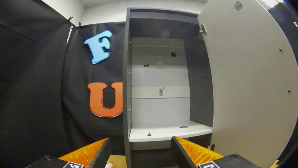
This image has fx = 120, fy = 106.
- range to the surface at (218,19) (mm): 317
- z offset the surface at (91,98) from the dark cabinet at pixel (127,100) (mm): 407
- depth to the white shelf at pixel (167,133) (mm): 428
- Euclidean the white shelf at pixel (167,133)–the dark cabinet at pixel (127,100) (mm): 219
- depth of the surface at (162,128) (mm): 509
